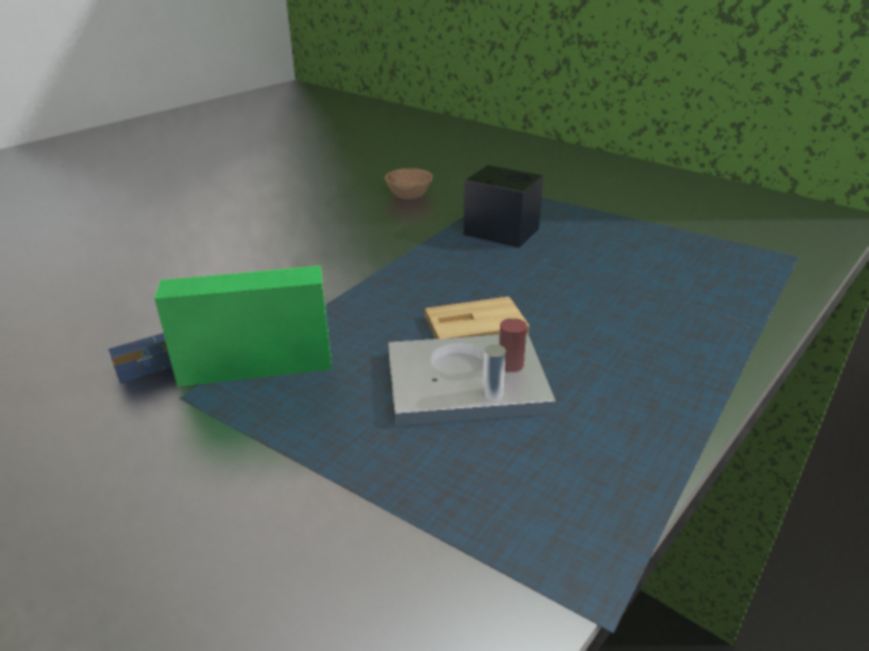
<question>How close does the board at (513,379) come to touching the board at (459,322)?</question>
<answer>5mm</answer>
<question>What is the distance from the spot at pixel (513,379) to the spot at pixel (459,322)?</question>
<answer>97mm</answer>
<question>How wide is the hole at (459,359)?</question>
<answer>46mm</answer>
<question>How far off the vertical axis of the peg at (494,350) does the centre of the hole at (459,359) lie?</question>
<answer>51mm</answer>
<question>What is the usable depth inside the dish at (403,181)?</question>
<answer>18mm</answer>
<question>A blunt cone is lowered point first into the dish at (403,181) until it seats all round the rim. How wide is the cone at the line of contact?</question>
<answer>56mm</answer>
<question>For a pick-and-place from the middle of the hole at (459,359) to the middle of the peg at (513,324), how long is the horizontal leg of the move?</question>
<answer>42mm</answer>
